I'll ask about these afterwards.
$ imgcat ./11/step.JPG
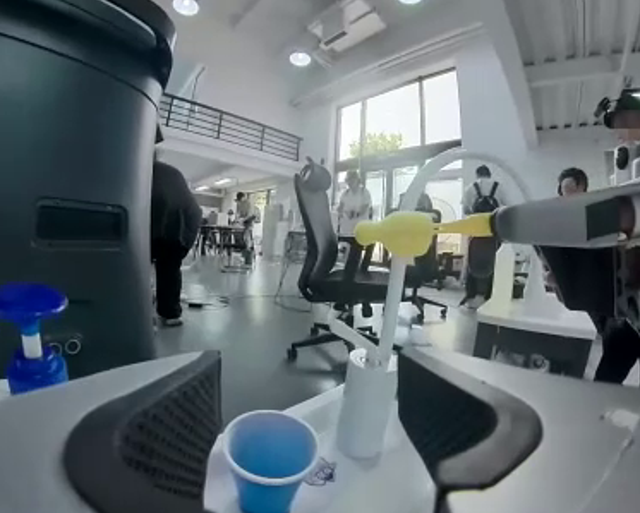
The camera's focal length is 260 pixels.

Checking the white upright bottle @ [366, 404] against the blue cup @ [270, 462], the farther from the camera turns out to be the white upright bottle.
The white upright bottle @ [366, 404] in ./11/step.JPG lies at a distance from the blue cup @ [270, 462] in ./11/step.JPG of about 0.11 m.
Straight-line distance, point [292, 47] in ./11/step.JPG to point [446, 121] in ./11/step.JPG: 3.81 m.
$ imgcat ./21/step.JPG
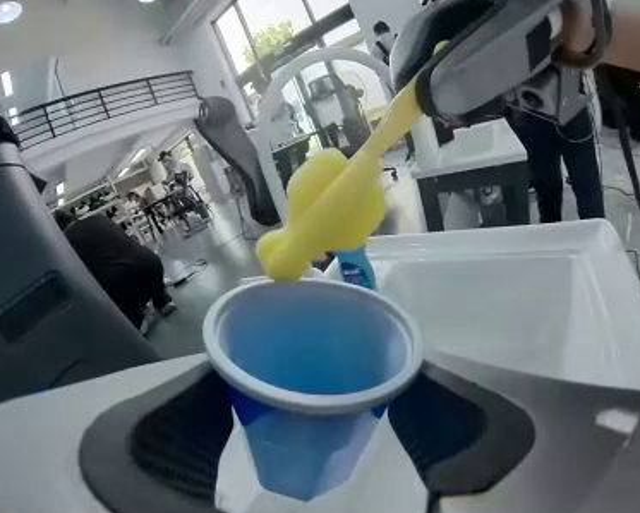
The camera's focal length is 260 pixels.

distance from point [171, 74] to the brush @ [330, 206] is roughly 6.80 m
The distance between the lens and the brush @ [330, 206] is 0.09 m.
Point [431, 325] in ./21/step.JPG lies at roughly 0.36 m from the camera.
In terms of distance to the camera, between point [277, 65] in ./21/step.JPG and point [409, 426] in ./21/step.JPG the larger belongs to point [277, 65] in ./21/step.JPG.
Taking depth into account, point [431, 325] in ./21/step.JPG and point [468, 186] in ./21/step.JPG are 0.71 m apart.
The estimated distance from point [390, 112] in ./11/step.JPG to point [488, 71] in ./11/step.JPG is 2.21 m.
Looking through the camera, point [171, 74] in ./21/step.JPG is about 4.43 m away.
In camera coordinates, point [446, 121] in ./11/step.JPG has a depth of 4.30 m.
